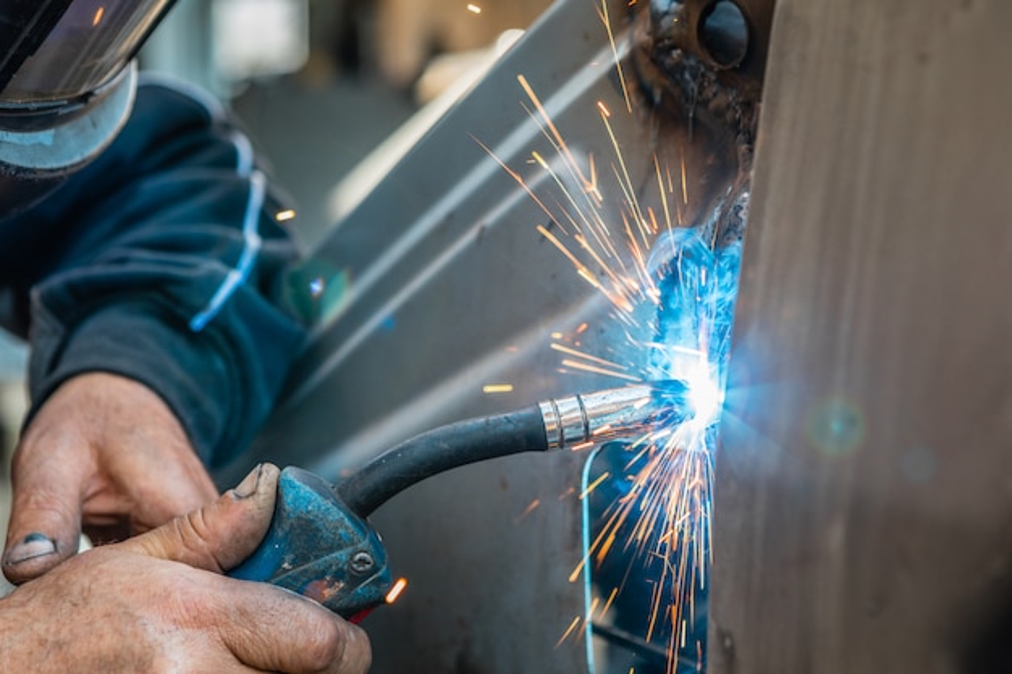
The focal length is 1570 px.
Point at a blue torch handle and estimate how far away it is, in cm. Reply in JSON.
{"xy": [319, 548], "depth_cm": 62.4}
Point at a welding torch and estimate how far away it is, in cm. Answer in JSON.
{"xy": [340, 509], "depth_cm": 62.2}
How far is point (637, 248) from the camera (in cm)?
64.0
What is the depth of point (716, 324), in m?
0.59
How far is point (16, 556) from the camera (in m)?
0.69
